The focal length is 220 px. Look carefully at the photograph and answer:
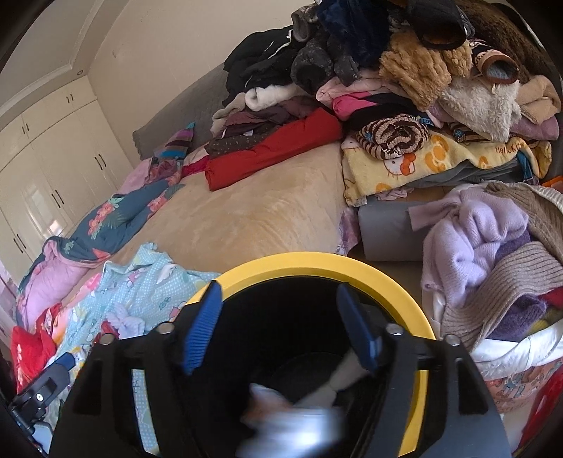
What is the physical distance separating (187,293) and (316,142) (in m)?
0.566

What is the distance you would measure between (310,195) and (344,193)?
0.636 ft

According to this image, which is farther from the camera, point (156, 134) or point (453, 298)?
point (156, 134)

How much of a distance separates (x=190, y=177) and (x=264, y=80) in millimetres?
750

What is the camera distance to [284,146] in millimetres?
646

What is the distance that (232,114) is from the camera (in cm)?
74.4

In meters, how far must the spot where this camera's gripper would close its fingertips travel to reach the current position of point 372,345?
0.071

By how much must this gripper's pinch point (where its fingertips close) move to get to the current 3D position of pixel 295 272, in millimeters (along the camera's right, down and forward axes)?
(16, 9, 108)

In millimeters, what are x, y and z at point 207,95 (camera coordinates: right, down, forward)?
(-519, -967, 1254)

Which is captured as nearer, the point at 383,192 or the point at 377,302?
the point at 377,302

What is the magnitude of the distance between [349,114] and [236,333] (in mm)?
647

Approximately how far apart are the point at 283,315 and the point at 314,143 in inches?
21.67

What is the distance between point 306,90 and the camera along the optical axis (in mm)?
580

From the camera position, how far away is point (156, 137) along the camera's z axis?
1.679m

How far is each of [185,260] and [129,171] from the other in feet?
9.744

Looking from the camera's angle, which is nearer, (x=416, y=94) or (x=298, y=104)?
(x=416, y=94)

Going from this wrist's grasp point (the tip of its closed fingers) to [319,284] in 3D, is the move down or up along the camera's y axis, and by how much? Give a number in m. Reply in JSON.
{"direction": "down", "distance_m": 0.022}

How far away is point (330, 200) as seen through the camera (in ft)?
1.978

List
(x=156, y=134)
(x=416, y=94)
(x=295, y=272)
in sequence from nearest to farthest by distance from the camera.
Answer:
(x=295, y=272) < (x=416, y=94) < (x=156, y=134)

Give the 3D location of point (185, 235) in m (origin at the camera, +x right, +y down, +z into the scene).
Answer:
(-0.257, 0.010, 0.548)

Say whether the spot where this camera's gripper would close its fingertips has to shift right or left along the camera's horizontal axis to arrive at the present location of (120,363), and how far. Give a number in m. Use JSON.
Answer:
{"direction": "left", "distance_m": 0.061}

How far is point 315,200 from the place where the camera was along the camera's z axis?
53.5 centimetres

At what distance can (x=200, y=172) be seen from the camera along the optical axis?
3.765 ft

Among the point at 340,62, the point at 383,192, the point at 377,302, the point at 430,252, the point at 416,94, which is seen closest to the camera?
the point at 377,302

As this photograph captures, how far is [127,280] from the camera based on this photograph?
42.9 centimetres

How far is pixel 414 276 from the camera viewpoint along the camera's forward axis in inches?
23.03

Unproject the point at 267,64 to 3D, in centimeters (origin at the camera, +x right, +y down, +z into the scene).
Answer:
(-4.7, -61.3, 62.0)
